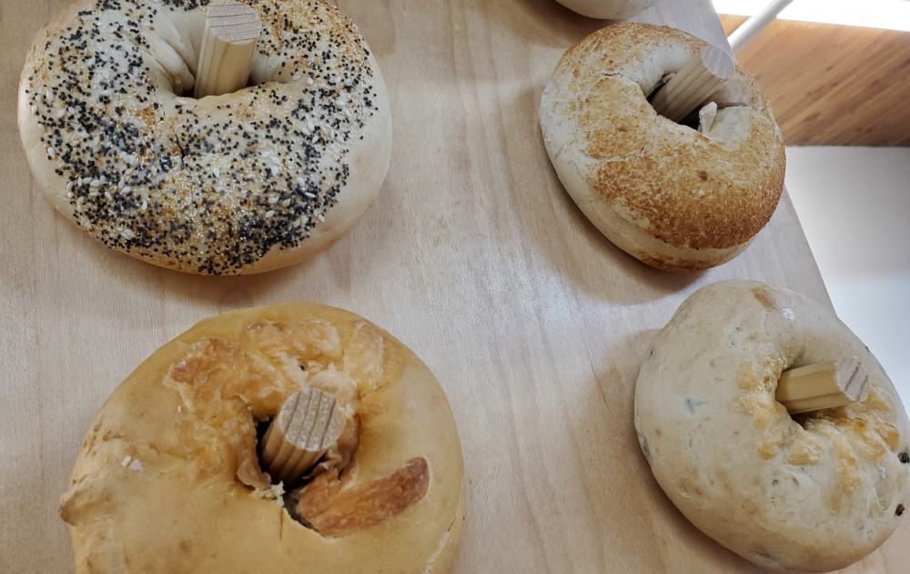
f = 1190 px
What's the distance from my viewpoint to the spot at (106, 176)? Round it. Don't use digits. -> Sixteen inches.
Farther one, the bagel located at (658, 152) or the wooden peg in bagel hole located at (301, 434)? -> The bagel.
How much distance separates the camera from the spot at (581, 129)? Round it. Don't use digits. -> Twenty inches.
i need the depth for the wooden dowel peg located at (823, 385)
Round it. Don't use digits. -> Seventeen inches.
From the camera, how far is the spot at (763, 369)? Round it. Don't use digits. -> Seventeen inches.
Distance of the spot at (520, 304) from camera < 10 inches? (Y/N) -> N.
Estimate, in the real 3D scene, the distance from the wooden peg in bagel hole located at (301, 434) to the bagel located at (658, 152). Round it. Don't use digits. -> Eight inches.
The spot at (520, 304) is how far from the wooden dowel peg located at (823, 385)? Round it. Don't use digits. -> Five inches.
